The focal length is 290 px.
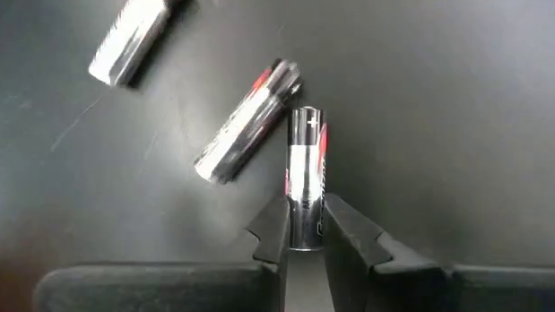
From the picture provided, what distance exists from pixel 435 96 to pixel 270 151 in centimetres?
7.6

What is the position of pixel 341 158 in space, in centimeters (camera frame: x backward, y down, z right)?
(-12.5, 0.1, 2.7)

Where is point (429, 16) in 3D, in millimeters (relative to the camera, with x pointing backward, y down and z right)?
(-128, -62, 67)

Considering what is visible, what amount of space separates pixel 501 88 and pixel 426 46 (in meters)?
0.037

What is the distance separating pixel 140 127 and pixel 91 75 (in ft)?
0.111

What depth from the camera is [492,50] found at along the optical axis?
0.413 feet

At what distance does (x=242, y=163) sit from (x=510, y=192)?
116 mm

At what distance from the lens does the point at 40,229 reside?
0.429 feet

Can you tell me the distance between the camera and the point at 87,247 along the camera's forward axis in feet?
0.425

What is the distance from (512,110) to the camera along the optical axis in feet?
0.408

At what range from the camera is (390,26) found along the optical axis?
128 millimetres

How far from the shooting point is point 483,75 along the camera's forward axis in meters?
0.126

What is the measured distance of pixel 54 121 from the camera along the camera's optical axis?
0.133 m

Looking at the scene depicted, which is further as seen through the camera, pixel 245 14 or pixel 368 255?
pixel 245 14

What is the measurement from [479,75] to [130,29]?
0.150m

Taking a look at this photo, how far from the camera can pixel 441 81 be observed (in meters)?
0.126

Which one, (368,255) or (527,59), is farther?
(527,59)

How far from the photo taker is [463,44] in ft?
0.415

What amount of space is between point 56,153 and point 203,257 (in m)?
0.083

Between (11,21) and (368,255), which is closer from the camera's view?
(368,255)

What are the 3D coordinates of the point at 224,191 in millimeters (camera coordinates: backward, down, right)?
(-127, 16, -23)
